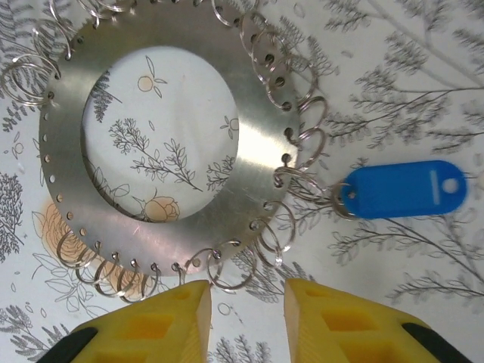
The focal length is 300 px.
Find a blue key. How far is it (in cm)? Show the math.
Pixel: (422, 188)
Edges: (401, 164), (405, 216)
Size in pixels = √((405 - 401)² + (216 - 164)²) = 52 px
True size ≈ 2.2 cm
Depth = focal length · true size / size in pixels = 300 · 2.2 / 52 = 12.7 cm
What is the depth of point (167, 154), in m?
0.148
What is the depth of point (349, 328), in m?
0.072
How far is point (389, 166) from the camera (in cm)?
12.4
